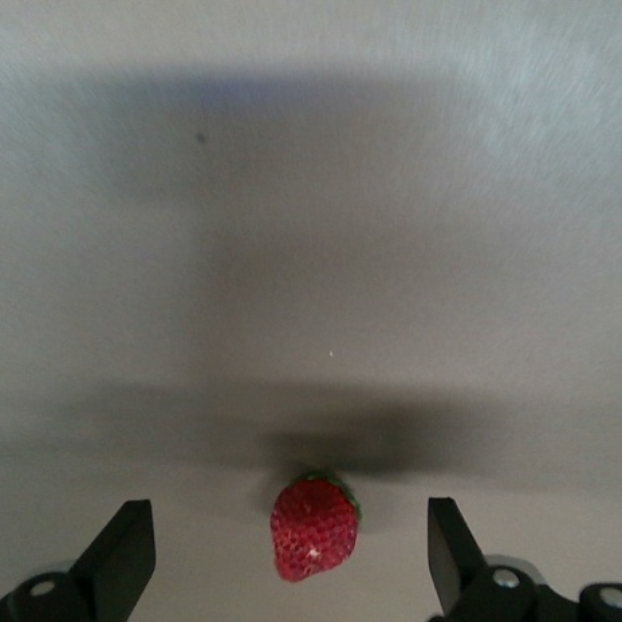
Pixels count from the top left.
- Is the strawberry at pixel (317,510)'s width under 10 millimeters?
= No.
